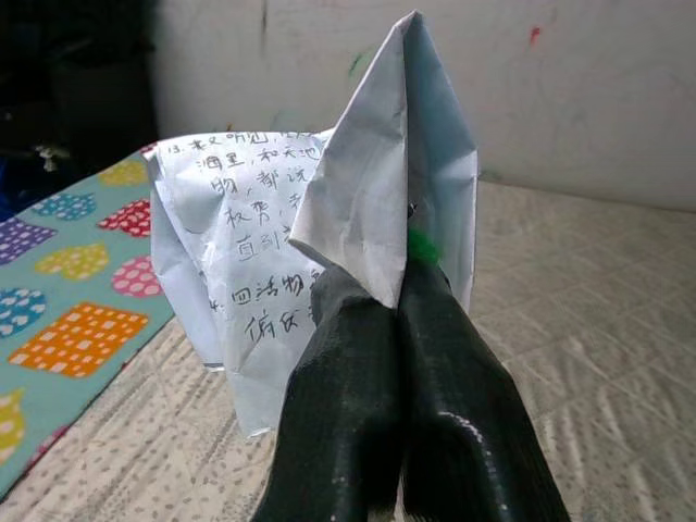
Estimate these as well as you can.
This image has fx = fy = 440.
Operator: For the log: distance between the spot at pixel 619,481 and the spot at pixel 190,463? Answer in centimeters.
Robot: 49.0 cm.
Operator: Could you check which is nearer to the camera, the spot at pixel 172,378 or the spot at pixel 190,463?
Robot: The spot at pixel 190,463.
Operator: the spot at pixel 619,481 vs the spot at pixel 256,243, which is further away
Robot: The spot at pixel 619,481.
